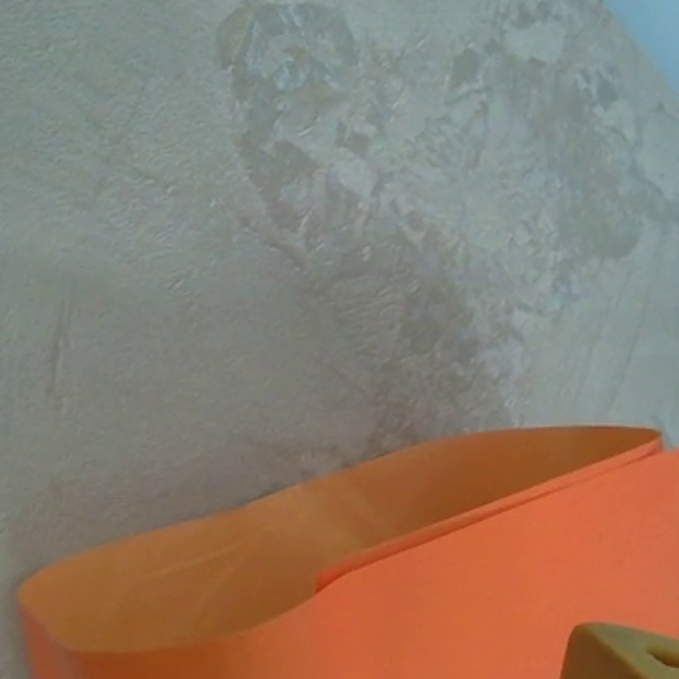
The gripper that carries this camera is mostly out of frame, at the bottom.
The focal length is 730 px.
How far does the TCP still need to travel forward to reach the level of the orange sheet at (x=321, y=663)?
17 mm
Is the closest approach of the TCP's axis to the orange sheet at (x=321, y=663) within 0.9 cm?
no
